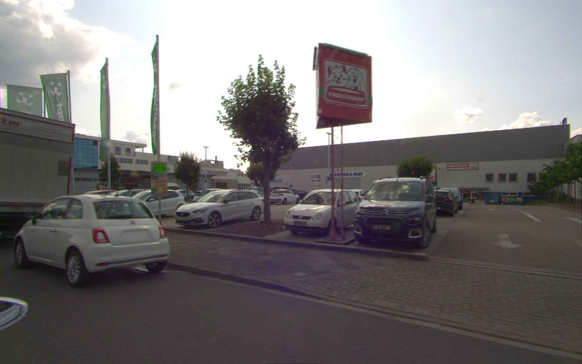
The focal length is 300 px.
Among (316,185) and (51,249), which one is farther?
(316,185)

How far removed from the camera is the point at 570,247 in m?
7.61

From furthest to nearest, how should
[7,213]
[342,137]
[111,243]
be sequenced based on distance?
[7,213], [342,137], [111,243]

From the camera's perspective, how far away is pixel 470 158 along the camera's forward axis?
54.5m

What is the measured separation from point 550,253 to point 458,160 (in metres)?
55.0

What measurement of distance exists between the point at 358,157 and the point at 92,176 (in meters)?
51.9

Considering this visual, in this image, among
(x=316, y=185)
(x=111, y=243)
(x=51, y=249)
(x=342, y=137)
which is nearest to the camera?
(x=111, y=243)

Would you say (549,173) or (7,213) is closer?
(7,213)

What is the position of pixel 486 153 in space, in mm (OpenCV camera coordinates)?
(34833, -5865, 53275)

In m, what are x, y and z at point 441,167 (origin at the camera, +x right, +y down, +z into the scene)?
(28.87, -3.76, 57.06)

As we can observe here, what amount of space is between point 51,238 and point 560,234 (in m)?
14.0

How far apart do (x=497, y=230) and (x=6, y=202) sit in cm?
1543

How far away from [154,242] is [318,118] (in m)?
4.85

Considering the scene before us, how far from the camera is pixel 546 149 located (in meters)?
48.9

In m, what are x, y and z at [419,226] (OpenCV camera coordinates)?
(3.03, 0.88, 7.05)

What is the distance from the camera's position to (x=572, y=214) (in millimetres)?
17531

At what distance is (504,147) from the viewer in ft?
170

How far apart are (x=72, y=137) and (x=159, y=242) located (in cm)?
618

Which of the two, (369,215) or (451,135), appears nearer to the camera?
(369,215)

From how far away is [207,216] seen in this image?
11.5 m

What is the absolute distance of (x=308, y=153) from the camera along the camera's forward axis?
72370 mm

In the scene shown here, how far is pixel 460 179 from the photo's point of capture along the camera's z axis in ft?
182

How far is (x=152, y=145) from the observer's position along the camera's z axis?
11817 millimetres
